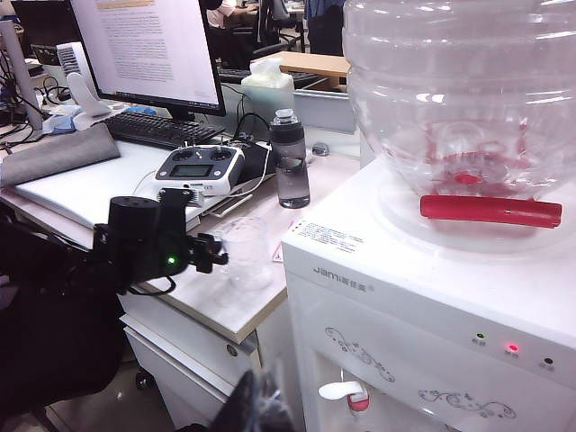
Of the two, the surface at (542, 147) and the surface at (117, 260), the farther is the surface at (117, 260).
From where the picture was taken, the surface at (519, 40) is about 25 centimetres away.
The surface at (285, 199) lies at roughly 88 centimetres from the camera.
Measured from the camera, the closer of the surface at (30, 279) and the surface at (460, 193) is the surface at (460, 193).
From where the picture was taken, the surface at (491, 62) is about 26 centimetres away.
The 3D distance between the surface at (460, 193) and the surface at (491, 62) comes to 12 centimetres.
